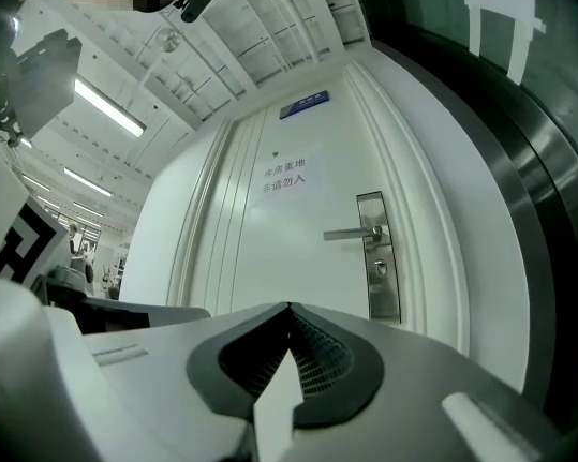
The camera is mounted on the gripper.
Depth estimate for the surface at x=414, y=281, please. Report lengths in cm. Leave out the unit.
27.6
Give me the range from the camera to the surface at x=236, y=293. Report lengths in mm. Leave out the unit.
538
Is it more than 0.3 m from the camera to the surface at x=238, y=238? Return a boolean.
true
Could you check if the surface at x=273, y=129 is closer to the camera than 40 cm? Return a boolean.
false
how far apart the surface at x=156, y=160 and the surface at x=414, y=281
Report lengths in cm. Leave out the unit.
348.1
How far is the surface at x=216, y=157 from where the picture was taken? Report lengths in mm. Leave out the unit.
922
